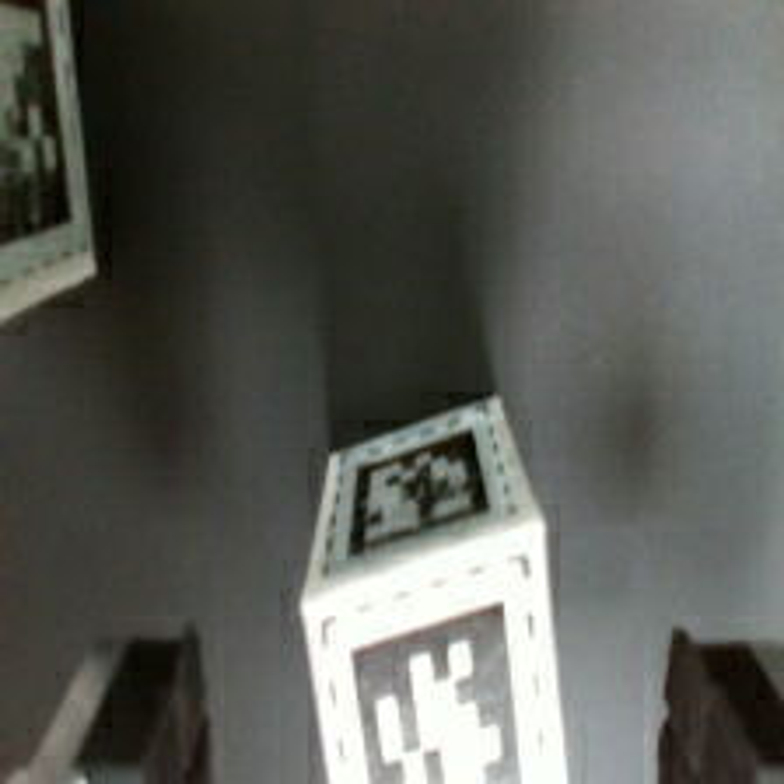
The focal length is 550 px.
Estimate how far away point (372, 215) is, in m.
0.09
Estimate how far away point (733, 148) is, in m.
0.09
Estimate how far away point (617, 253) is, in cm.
9.4
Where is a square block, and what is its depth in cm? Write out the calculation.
Location: (428, 617)
Opposite edges: (302, 611), (546, 589)
Span in the image = sqrt((546 - 302)**2 + (611 - 589)**2) = 245 px
Physical span ~ 3.1 cm
Distance from the camera = focal length * physical span / span in the image = 550 * 3.1 / 245 = 7.0 cm
